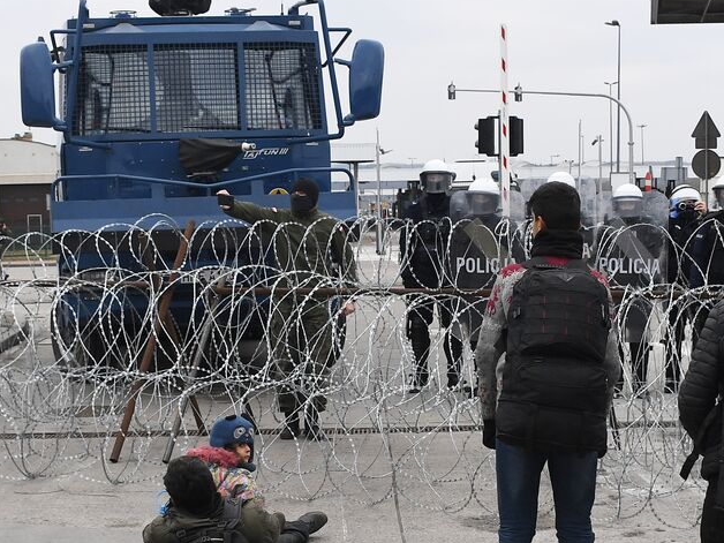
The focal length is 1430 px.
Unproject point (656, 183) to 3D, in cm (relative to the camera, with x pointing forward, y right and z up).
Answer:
(4532, 943, 283)

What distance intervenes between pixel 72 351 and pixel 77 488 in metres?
1.26

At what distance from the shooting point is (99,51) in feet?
45.0

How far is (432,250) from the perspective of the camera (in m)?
11.5

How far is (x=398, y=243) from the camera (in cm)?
1155

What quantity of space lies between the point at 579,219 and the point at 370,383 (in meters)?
3.42

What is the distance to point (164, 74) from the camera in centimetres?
1371

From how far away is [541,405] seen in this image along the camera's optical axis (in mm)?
4977

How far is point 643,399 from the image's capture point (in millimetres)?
8646

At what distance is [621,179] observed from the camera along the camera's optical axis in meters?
42.8

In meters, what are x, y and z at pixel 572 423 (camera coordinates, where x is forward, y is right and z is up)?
(4.98, 0.74, -0.54)

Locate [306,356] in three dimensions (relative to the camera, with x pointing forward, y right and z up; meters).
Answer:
(8.88, -0.34, -0.53)

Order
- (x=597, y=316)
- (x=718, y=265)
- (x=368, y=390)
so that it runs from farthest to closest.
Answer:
(x=718, y=265), (x=368, y=390), (x=597, y=316)

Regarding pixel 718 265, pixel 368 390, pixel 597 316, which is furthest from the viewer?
pixel 718 265

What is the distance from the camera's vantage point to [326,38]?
1370cm

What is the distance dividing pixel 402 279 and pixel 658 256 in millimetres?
2139

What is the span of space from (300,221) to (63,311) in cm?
183

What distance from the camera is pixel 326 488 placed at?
8540 mm

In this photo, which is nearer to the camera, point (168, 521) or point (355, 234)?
point (168, 521)

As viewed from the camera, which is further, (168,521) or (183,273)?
(183,273)

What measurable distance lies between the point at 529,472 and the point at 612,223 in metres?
9.48

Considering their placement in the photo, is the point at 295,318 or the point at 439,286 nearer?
the point at 295,318

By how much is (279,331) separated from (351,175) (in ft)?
15.4
